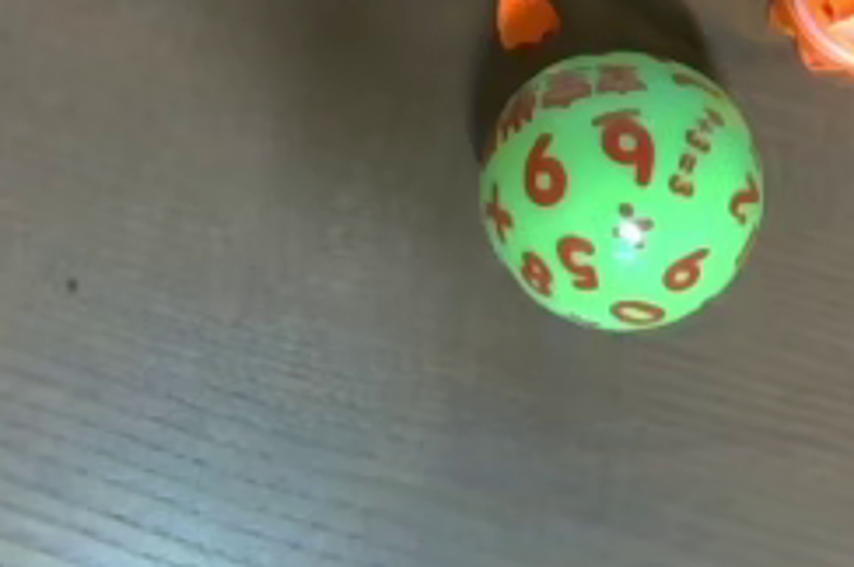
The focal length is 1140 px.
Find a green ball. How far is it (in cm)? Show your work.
Pixel: (621, 190)
Endpoints: (487, 155), (757, 228)
Apparent span = √((757 − 487)² + (228 − 155)²) = 280 px
Physical span ≈ 6.3 cm
Depth = focal length × physical span / apparent span = 1140 × 6.3 / 280 = 25.6 cm
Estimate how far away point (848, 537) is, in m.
0.302
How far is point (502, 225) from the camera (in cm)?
26.2
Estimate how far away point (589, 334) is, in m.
0.304
